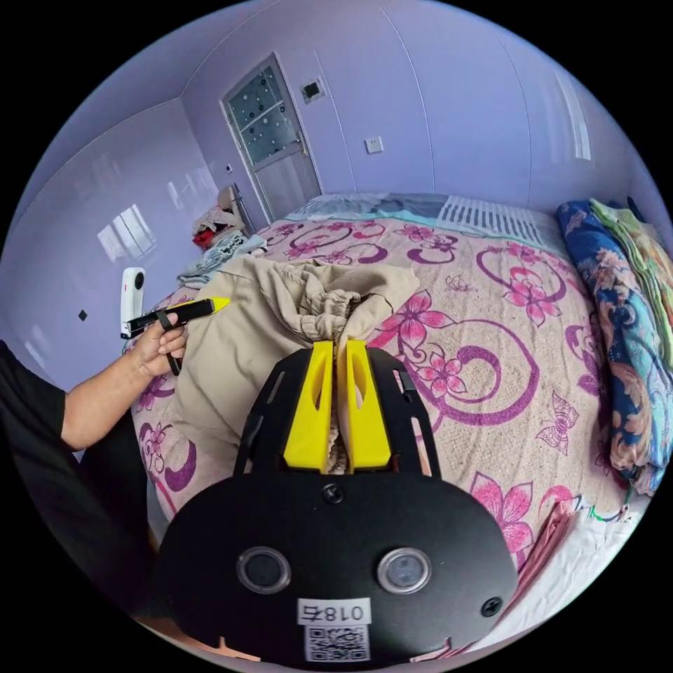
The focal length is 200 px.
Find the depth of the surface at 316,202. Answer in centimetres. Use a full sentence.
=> The surface at 316,202 is at a depth of 120.4cm.
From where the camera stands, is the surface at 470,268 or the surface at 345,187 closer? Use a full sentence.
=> In this photo, of the surface at 470,268 and the surface at 345,187, the one closer to the camera is the surface at 470,268.
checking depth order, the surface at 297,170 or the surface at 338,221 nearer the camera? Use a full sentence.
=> Between the surface at 338,221 and the surface at 297,170, the nearer to the camera turns out to be the surface at 338,221.
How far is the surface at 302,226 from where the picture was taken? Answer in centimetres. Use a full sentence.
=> The surface at 302,226 appears at a camera distance of 88.4cm.
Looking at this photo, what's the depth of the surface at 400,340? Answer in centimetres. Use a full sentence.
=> Measured from the camera, the surface at 400,340 is 33.4cm away.
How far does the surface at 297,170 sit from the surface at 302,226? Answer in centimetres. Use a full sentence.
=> The straight-line distance between the surface at 302,226 and the surface at 297,170 is 104.0cm.
